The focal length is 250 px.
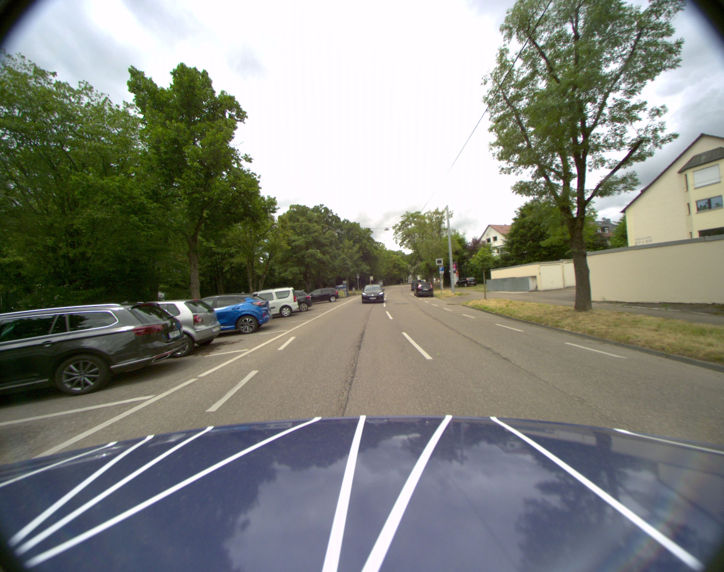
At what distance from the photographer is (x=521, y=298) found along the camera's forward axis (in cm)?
1737

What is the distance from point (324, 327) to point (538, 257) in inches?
1347

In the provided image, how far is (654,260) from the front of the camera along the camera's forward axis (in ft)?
34.4

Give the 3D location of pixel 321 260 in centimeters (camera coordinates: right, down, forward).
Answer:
(-488, -331, 2952)

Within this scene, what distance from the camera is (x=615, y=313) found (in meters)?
8.71

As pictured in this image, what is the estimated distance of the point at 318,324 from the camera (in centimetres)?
1099

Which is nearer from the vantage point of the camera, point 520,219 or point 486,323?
point 486,323

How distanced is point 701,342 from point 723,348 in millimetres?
526

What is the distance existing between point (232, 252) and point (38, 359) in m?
21.2

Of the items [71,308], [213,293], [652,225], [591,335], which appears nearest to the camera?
[591,335]

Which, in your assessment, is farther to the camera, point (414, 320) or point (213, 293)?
point (213, 293)

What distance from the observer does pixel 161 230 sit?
11.7 meters

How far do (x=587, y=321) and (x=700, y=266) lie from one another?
6.00 meters

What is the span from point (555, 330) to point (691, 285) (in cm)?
665

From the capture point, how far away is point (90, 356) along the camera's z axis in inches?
160

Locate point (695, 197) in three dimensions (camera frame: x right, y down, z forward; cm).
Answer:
(3008, -831, 2303)

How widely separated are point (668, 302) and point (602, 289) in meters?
2.29

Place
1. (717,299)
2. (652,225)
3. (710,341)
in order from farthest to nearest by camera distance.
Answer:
(652,225)
(717,299)
(710,341)

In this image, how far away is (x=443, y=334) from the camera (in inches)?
323

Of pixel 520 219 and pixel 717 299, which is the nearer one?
pixel 717 299

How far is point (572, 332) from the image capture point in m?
7.33

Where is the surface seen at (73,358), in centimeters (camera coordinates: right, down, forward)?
(-453, 109, 398)

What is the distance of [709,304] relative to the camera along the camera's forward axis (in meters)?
9.19
